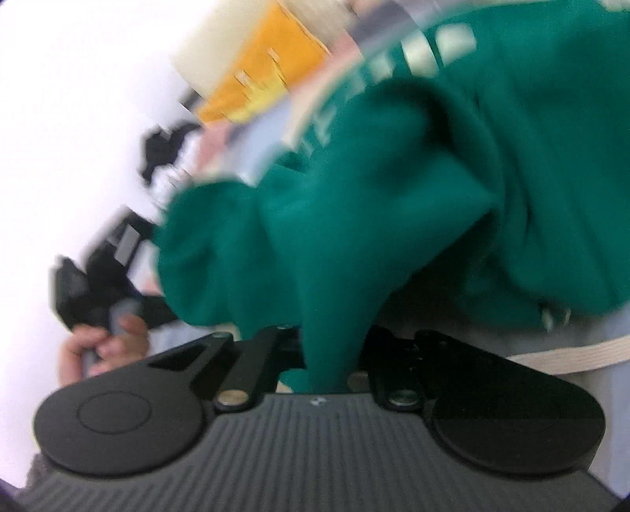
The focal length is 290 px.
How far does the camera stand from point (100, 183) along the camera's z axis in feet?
3.74

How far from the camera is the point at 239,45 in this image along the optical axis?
1.00m

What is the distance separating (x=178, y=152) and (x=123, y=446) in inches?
60.13

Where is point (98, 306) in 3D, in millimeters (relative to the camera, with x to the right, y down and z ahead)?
(-233, 64, 237)

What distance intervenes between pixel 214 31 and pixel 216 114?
396mm

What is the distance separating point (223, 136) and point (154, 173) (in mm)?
539

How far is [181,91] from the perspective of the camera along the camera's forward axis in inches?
51.47

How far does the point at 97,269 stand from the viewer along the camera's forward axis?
0.771 ft

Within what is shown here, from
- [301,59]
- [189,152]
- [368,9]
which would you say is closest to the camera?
[368,9]

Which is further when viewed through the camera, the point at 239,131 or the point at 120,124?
the point at 120,124

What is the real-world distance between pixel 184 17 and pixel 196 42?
189 millimetres

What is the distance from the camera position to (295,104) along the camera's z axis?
730 millimetres

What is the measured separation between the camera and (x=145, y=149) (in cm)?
128.7

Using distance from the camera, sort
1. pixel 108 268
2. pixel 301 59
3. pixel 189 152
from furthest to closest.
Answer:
pixel 189 152
pixel 301 59
pixel 108 268

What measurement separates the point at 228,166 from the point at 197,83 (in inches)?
28.51

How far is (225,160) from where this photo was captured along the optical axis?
87.2 centimetres

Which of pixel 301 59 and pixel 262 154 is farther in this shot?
pixel 301 59

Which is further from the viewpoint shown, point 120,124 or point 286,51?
point 120,124

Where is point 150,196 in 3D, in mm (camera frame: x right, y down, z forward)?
(-900, -257, 1356)

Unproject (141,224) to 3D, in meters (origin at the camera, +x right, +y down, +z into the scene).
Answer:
(-0.178, -0.020, 0.254)

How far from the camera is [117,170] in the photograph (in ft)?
4.04

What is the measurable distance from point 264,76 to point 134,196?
91.9 cm

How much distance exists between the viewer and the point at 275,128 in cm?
73.2
